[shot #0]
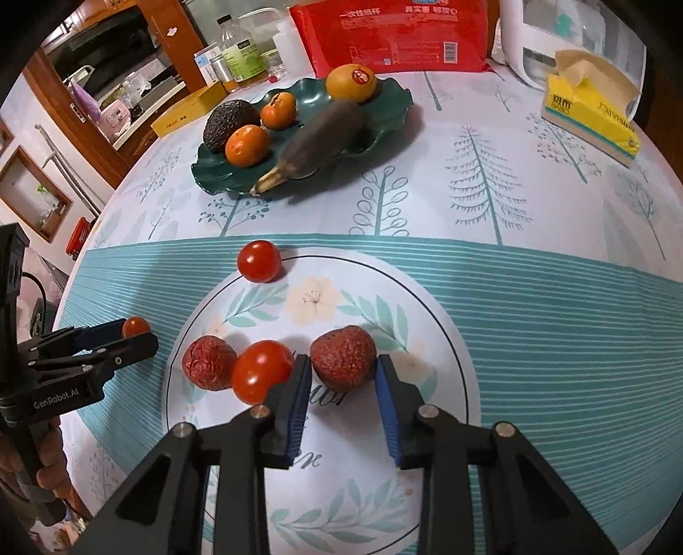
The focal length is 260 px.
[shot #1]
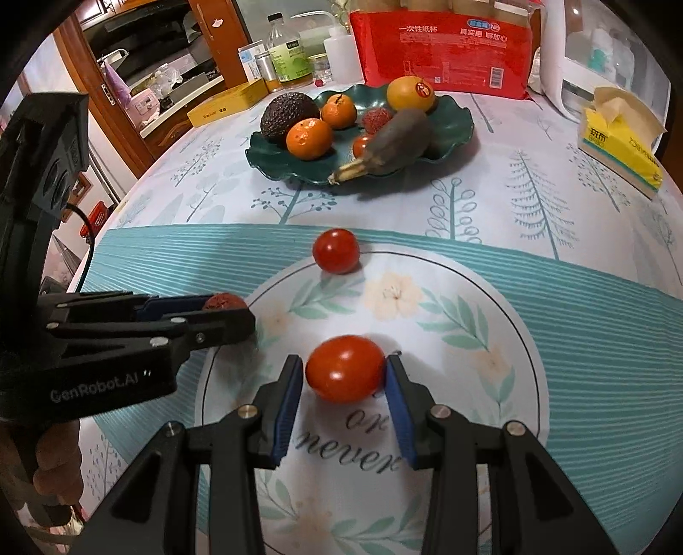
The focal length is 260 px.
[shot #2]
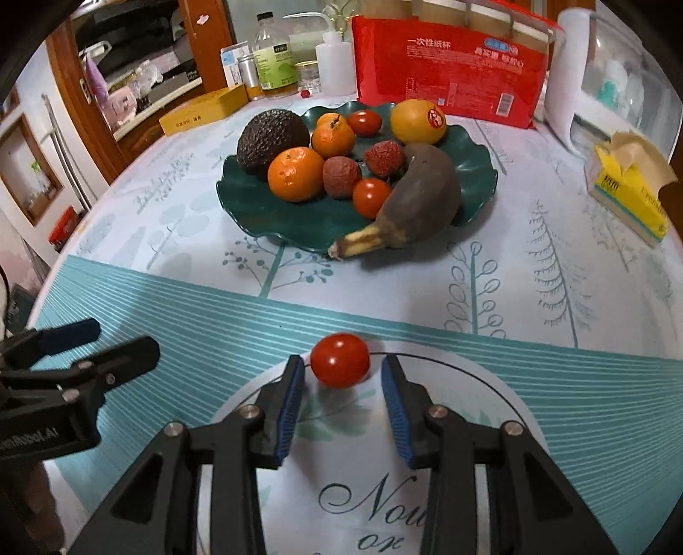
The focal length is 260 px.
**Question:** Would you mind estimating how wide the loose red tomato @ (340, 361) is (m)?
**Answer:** It's about 0.027 metres across.

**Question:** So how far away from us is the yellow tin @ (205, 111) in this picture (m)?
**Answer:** About 0.355 metres.

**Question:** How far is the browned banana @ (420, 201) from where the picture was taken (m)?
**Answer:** 0.118 metres.

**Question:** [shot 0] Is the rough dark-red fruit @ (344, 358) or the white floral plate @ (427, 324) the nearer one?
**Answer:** The rough dark-red fruit.

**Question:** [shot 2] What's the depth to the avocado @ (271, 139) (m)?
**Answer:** The avocado @ (271, 139) sits about 0.181 metres away.

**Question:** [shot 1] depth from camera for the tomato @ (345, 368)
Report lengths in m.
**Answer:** I'd estimate 0.106 metres.

